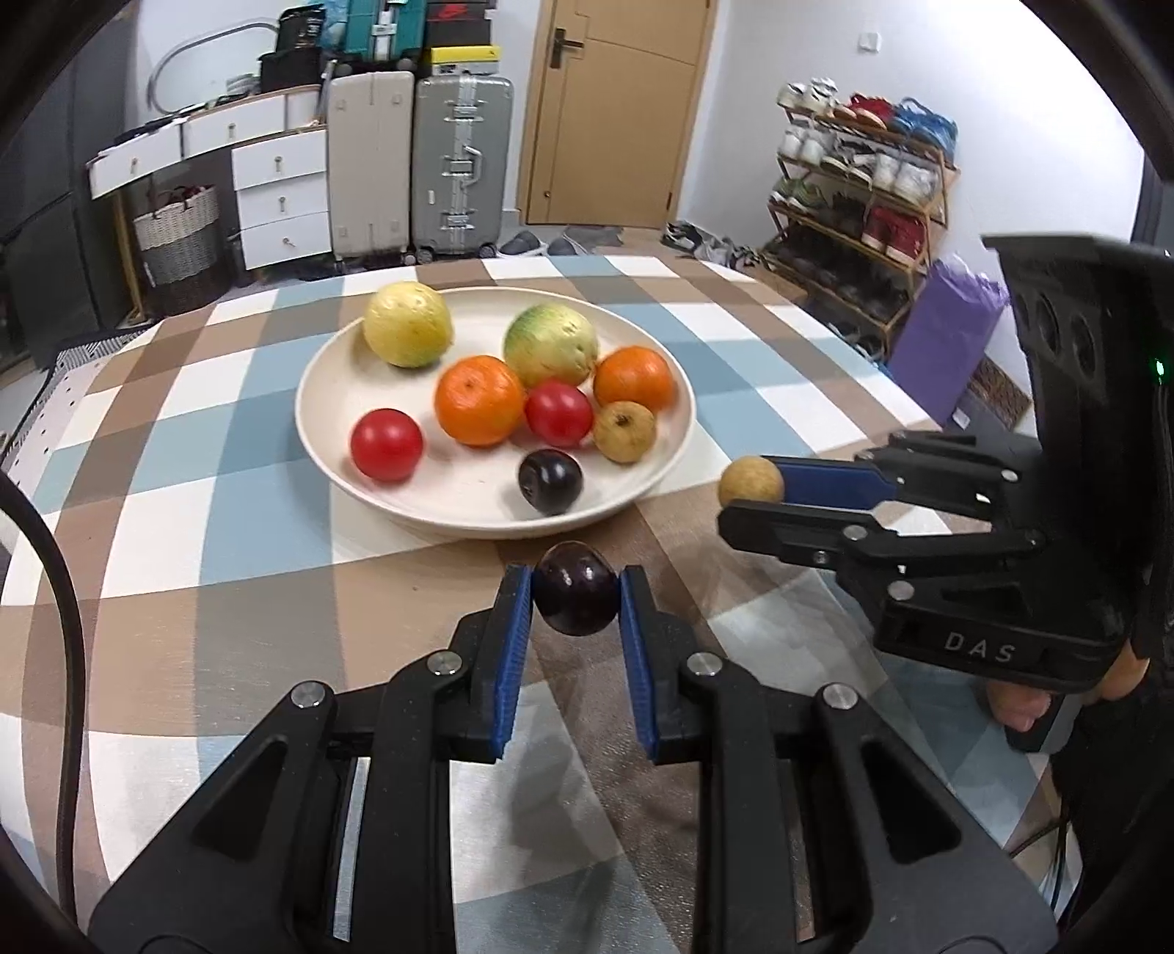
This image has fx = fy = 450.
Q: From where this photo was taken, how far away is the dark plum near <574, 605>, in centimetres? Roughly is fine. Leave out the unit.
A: 11
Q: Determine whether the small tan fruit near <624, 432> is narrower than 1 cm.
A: No
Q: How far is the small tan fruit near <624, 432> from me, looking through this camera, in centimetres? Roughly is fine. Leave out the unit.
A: 20
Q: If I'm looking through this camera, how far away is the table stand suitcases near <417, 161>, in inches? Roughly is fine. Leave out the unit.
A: 49
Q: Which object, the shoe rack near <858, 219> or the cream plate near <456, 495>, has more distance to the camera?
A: shoe rack
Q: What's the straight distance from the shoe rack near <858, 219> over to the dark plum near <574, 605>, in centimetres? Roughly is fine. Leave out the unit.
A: 168
